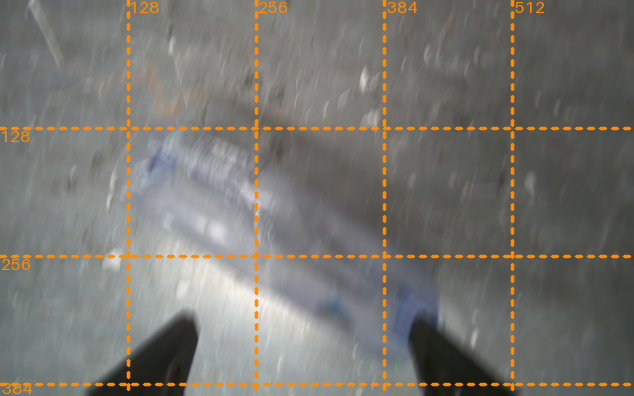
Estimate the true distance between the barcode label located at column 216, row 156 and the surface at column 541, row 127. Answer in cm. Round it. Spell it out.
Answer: twenty centimetres
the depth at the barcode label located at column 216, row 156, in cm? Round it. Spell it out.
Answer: ten centimetres
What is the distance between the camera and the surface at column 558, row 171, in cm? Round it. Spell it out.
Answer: fourteen centimetres
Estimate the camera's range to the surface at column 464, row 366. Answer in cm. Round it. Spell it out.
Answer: six centimetres
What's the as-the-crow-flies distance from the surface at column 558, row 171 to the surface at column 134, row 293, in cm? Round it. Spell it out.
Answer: thirty centimetres
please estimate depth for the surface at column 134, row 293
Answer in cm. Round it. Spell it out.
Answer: sixteen centimetres
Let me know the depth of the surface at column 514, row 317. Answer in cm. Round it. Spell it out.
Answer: fifteen centimetres
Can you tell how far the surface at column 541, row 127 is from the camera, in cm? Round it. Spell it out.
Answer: fourteen centimetres
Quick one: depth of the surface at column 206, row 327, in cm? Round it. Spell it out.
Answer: sixteen centimetres
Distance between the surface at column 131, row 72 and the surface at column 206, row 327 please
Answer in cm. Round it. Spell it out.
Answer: seventeen centimetres
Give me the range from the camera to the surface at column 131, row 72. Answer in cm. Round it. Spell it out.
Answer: fifteen centimetres
